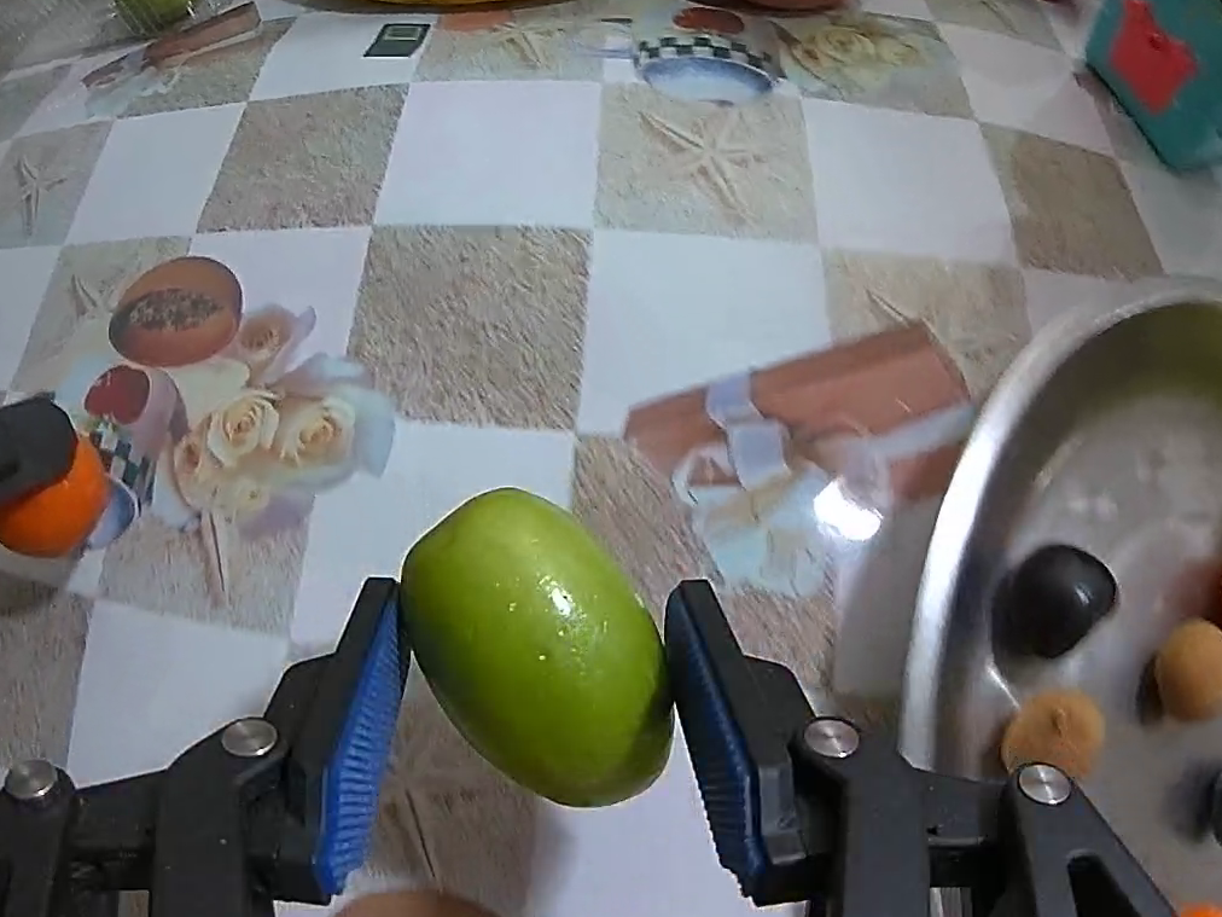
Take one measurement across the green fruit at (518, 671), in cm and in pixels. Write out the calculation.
True span ≈ 3.4 cm
Opposite edges: (452, 719), (633, 590)
Span in the image = sqrt((633 - 452)^2 + (719 - 590)^2) = 222 px
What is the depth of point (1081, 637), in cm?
13.2
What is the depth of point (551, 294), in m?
0.20
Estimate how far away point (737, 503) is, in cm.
17.3
